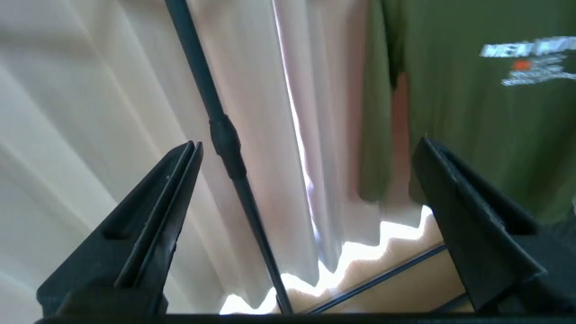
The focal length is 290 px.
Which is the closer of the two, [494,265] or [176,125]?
[494,265]

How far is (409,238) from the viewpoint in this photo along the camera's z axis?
1078mm

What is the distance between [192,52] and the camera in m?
0.299

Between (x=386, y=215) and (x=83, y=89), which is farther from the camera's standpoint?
(x=386, y=215)

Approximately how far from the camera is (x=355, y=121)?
0.666m

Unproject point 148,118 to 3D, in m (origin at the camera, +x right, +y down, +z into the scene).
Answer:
(-0.238, -0.074, 0.519)

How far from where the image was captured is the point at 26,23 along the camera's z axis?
1.224 ft

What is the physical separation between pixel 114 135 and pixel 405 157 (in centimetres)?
55.3

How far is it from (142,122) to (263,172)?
279mm

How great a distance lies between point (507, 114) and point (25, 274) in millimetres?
928

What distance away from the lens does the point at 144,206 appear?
0.370ft

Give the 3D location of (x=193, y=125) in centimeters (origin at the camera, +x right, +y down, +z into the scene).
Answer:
(-16.5, -6.4, 53.9)

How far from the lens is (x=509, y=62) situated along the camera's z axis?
0.406m

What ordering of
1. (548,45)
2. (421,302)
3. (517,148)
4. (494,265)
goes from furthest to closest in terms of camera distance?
(421,302) → (517,148) → (548,45) → (494,265)

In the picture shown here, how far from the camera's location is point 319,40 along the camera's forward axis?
0.525 m

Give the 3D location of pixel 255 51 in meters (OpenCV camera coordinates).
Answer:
(-0.048, -0.182, 0.494)

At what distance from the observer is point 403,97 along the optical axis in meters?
0.529

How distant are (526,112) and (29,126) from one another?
72.9 cm

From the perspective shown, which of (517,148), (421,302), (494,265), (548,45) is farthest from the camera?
(421,302)

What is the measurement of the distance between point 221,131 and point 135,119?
24.6 cm

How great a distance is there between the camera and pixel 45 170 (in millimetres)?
494

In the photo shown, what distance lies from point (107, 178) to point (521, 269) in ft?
1.864

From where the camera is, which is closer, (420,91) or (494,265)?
(494,265)
